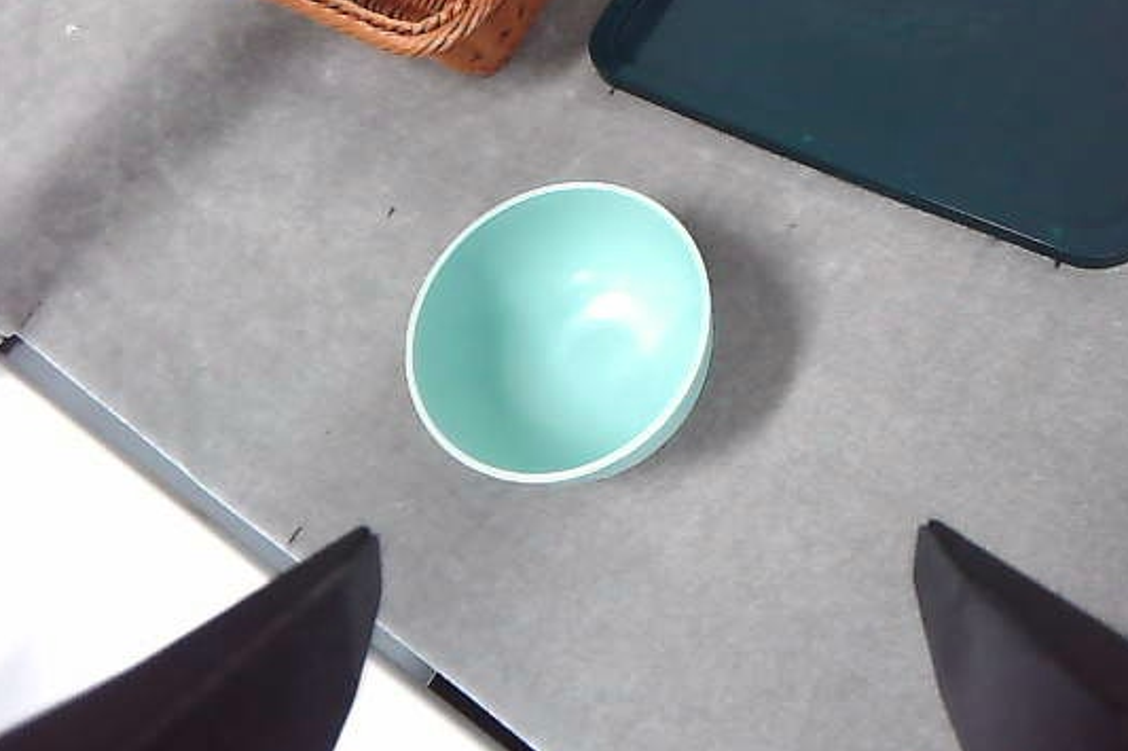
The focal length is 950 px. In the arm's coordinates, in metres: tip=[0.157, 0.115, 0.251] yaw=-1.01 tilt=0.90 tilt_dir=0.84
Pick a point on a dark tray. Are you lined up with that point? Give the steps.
Dark tray: at (949, 24)
Spot straight below the gripper: (866, 722)
Gap right in the picture: about 0.062 m
Gap up in the picture: about 0.277 m
Picture right, in the arm's axes = (cos(yaw), sin(yaw)) = (cos(-1.01), sin(-1.01)) = (0.532, -0.847)
Picture up, in the arm's axes = (-sin(yaw), cos(yaw)) = (0.847, 0.532)
Move = gap right * picture right + gap up * picture up = 0.062 * (0.532, -0.847) + 0.277 * (0.847, 0.532) = (0.268, 0.095) m
Goal = tip + move = (0.157, 0.115) + (0.268, 0.095) = (0.425, 0.210) m
Length of the move = sqrt(0.268^2 + 0.095^2) = 0.284 m
Lined up (within 0.02 m)? 0.284 >= 0.02, so no
